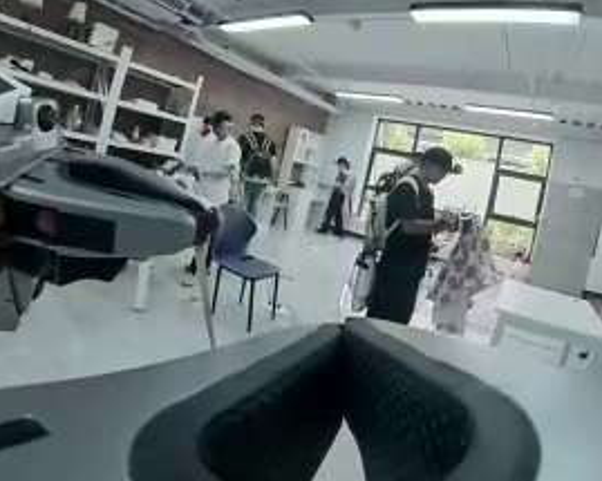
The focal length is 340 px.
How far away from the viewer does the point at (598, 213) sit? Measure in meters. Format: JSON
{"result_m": 3.868}

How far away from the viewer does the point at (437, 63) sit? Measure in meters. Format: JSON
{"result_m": 3.484}

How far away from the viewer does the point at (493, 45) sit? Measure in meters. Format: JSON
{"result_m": 2.642}

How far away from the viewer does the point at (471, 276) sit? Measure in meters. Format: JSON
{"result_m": 1.885}

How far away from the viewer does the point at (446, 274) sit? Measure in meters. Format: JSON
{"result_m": 1.954}

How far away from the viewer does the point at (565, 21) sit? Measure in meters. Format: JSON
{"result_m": 1.380}

